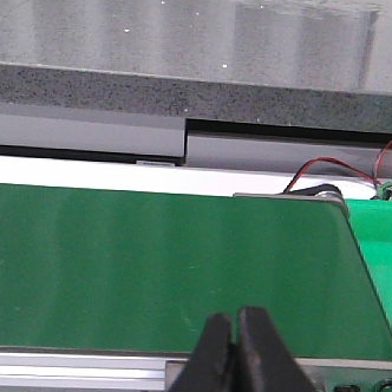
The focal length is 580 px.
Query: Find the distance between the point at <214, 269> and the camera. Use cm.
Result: 31.5 cm.
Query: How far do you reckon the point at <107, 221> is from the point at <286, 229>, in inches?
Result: I'd say 4.3 in.
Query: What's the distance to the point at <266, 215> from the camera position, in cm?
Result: 36.8 cm, roughly.
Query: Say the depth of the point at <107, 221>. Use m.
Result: Around 0.353 m.
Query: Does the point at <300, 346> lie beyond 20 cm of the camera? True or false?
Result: True
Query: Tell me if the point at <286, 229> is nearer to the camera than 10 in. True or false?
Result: False
